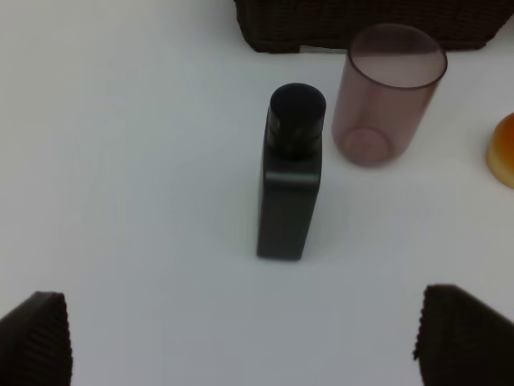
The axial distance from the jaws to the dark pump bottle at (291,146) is 18.5 centimeters.
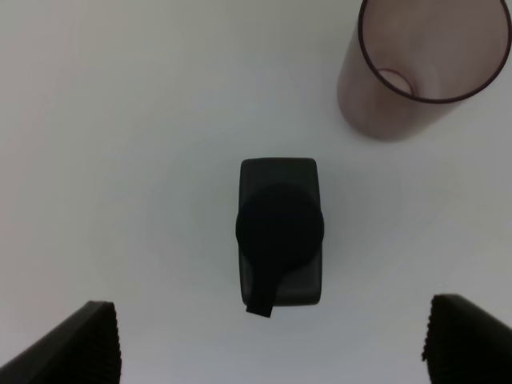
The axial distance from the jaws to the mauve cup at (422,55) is 16.8 centimeters.
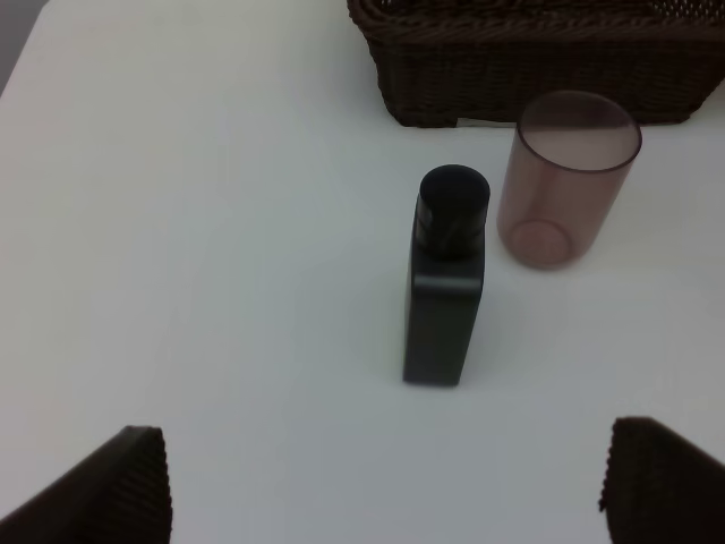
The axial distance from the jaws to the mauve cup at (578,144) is 29.5 centimeters.
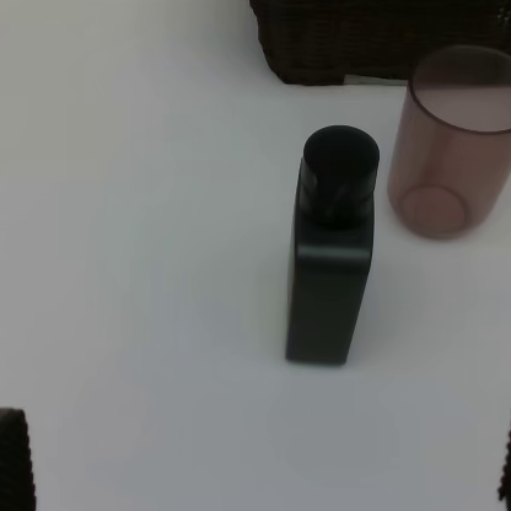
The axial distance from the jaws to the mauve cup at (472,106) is 29.6 centimeters.
